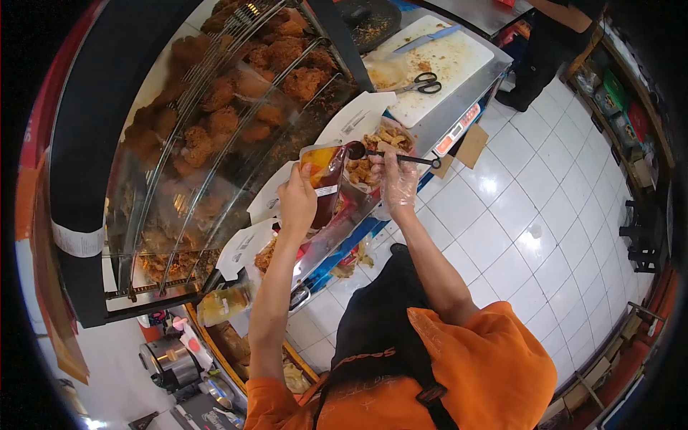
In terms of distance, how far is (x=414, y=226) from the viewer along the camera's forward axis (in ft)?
1.36

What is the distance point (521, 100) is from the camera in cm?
106.1

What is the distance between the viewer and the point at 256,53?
1.028 ft

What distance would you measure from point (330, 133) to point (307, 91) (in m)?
0.11

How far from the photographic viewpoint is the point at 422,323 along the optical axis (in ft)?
0.99

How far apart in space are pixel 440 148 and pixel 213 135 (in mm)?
796

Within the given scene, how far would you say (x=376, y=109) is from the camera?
494 mm

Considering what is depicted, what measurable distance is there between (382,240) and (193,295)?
112.9cm

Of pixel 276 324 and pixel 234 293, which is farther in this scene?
pixel 234 293

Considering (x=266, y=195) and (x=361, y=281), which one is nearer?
(x=266, y=195)

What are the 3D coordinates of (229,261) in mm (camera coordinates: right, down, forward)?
(-359, 133, 570)

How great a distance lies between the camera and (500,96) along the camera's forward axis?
1218 millimetres

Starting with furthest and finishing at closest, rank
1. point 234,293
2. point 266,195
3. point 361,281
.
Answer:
point 361,281 → point 234,293 → point 266,195

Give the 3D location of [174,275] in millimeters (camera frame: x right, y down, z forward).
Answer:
(-602, 201, 550)

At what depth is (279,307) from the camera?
363 mm

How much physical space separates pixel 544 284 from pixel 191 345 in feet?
7.75

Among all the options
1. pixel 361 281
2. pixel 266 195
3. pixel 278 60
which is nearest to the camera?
pixel 278 60

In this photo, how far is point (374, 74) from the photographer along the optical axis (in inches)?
23.06

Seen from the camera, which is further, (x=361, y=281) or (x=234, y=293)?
(x=361, y=281)

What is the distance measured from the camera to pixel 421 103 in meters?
0.54

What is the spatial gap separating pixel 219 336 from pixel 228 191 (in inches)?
61.49

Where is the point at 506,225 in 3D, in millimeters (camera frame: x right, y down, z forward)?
(1031, 62, 1187)

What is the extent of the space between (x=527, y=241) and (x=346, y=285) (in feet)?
4.49
